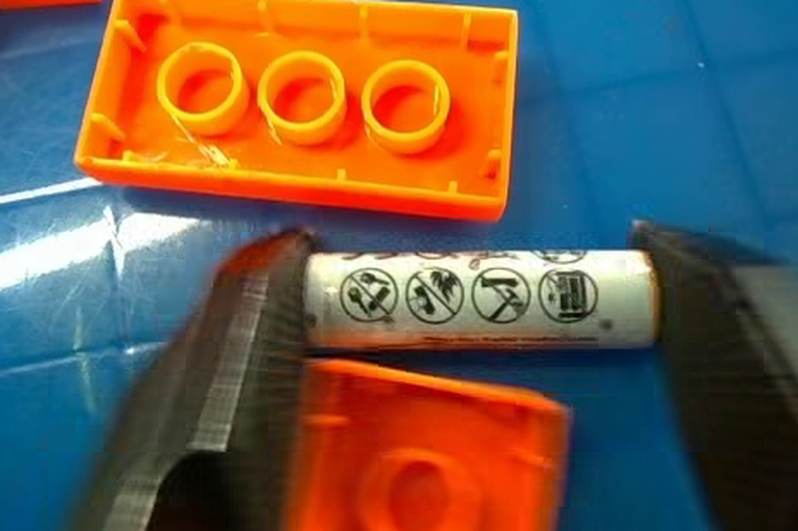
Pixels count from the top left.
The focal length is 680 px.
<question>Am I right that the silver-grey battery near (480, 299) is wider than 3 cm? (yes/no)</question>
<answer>no</answer>
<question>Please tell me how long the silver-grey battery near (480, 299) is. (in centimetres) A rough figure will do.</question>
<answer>It measures roughly 5 cm.</answer>
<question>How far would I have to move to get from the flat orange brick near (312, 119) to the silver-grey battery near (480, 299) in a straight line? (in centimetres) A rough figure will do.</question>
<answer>It's about 4 cm.</answer>
